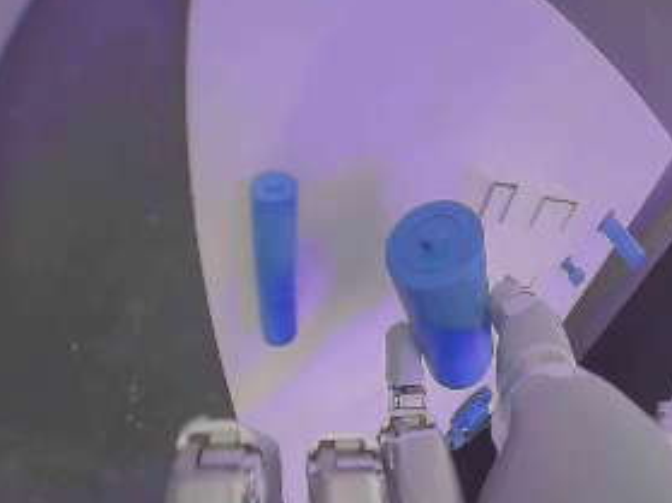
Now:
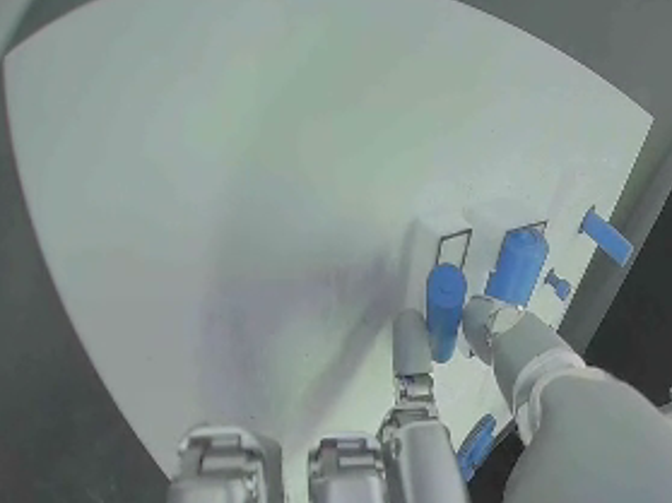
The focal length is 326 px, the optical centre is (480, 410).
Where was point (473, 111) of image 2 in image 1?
[534, 92]
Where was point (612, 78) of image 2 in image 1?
[647, 99]
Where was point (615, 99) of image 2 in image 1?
[646, 119]
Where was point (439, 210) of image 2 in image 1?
[492, 165]
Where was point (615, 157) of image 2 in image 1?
[638, 171]
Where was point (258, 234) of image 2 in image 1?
[360, 126]
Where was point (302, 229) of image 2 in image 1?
[392, 137]
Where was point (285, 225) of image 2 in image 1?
[381, 127]
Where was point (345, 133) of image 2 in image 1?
[442, 74]
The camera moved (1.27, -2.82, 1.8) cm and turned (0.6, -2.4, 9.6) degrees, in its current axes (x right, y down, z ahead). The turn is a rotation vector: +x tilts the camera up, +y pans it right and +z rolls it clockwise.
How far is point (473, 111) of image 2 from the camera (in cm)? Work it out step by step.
In image 1: (534, 92)
Lens distortion: too large to triangulate
Depth by eye ≈ 10.3 cm
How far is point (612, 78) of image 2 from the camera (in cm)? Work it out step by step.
In image 1: (647, 99)
Lens distortion: too large to triangulate
Depth by eye ≈ 15.5 cm
